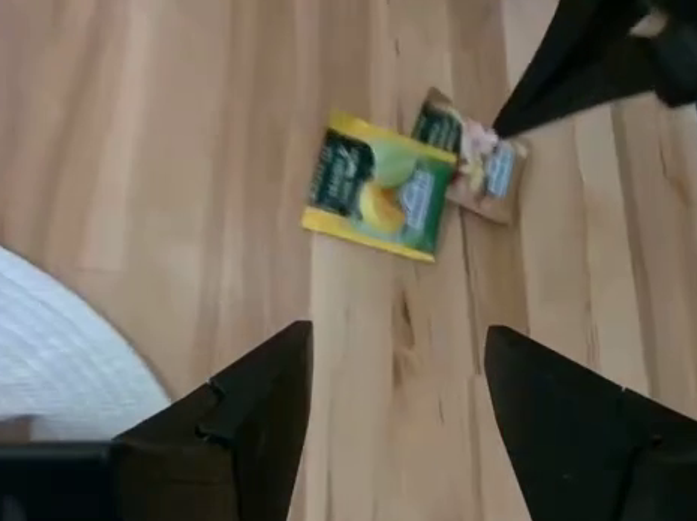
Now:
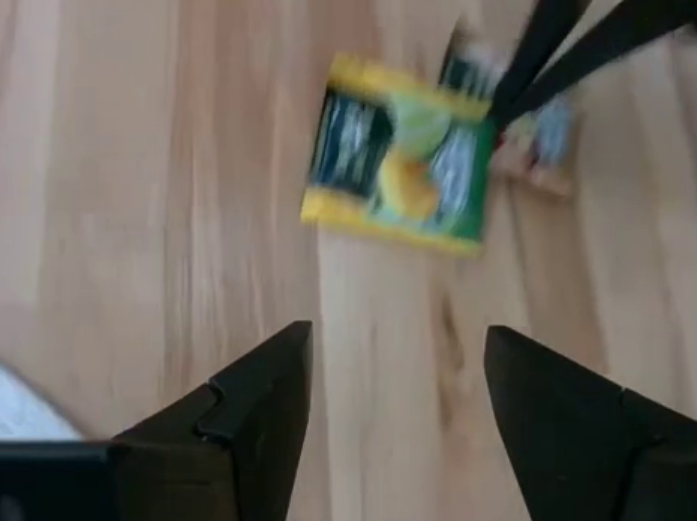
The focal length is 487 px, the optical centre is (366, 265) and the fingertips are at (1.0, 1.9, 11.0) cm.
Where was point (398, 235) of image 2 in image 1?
[372, 244]
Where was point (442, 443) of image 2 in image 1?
[393, 402]
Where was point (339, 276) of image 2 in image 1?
[326, 270]
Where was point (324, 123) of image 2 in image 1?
[322, 158]
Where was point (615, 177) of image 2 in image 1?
[552, 210]
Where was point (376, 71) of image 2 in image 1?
[363, 122]
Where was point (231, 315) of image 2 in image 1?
[246, 294]
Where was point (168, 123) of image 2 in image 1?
[213, 155]
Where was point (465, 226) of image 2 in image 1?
[423, 241]
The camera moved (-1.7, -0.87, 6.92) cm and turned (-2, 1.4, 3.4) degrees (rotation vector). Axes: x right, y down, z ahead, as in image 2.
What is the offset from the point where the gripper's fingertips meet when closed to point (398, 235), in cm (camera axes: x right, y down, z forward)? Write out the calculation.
Match in image 1: (372, 244)
Lens distortion: small
Corrected for the turn = (372, 244) rotated by (2, -1.4, -3.4) degrees = (358, 227)
Parallax in x = 358 − 398 = -40 px
Pixels from centre = 358 − 366 = -8 px
Depth = (focal length × move right − pixels from centre × move ahead) / parallax = (487 × (-1.7) − (-8) × 6.92) / (-40) = (-827.9 − (-55.36)) / (-40) = -772.54 / (-40) = 19.3 cm
Right of the camera = (x − centre x) × depth / focal length = (398 − 366) × 19.3 / 487 = 1.3 cm
Down from the camera = (y − centre y) × depth / focal length = (235 − 265) × 19.3 / 487 = -1.2 cm
Offset = (right, down, depth) − fingertips = (1.3, -1.2, 19.3) − (1.0, 1.9, 11.0) = (0.3, -3.1, 8.3) cm
Would closing now pinch that exact spot? no
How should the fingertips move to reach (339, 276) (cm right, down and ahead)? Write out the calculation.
Match in image 1: (326, 270)
Lens distortion: small
Corrected for the turn = (326, 270) rotated by (2, -1.4, -3.4) degrees = (314, 256)
Parallax in x = 314 − 339 = -25 px
Pixels from centre = 314 − 366 = -52 px
Depth = (focal length × move right − pixels from centre × move ahead) / parallax = (487 × (-1.7) − (-52) × 6.92) / (-25) = (-827.9 − (-359.84)) / (-25) = -468.06 / (-25) = 18.7 cm
Right of the camera = (x − centre x) × depth / focal length = (339 − 366) × 18.7 / 487 = -1.0 cm
Down from the camera = (y − centre y) × depth / focal length = (276 − 265) × 18.7 / 487 = 0.4 cm
Offset = (right, down, depth) − fingertips = (-1.0, 0.4, 18.7) − (1.0, 1.9, 11.0) = (-2.0, -1.5, 7.7) cm
Would closing now pinch that exact spot? no
